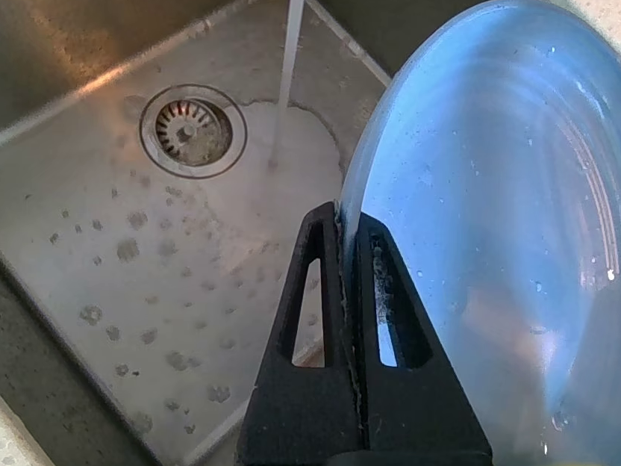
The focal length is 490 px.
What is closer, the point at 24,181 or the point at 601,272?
the point at 601,272

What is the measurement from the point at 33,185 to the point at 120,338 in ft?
0.572

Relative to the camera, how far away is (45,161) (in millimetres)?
475

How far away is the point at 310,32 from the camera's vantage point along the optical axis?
613 millimetres

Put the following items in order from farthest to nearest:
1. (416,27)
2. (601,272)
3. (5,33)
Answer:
(416,27) > (5,33) > (601,272)

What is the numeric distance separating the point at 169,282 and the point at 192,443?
0.151 m

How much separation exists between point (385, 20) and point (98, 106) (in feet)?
1.112

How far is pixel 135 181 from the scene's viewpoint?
495 mm

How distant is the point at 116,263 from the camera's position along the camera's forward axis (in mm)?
462

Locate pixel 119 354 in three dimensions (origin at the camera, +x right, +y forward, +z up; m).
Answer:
(-0.175, 0.437, -0.112)

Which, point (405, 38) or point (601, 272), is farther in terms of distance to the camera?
point (405, 38)

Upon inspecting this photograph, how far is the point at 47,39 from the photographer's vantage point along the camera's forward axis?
43.6 cm

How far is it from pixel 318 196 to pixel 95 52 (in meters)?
0.276

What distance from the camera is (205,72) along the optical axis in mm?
558

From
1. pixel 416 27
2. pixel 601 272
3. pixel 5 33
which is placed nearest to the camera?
pixel 601 272

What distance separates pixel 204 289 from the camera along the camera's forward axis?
47.9cm

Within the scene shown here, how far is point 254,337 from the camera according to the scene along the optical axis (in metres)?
0.477

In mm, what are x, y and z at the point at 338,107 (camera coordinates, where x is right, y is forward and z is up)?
(34, 594, 151)

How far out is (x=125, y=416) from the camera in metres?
0.421

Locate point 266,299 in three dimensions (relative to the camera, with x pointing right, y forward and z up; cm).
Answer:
(-4.4, 49.3, -6.7)

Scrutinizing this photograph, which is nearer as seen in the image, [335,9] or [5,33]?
[5,33]

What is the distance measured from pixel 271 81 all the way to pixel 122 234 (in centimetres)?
25.2

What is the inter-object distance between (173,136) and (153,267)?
14.8 cm
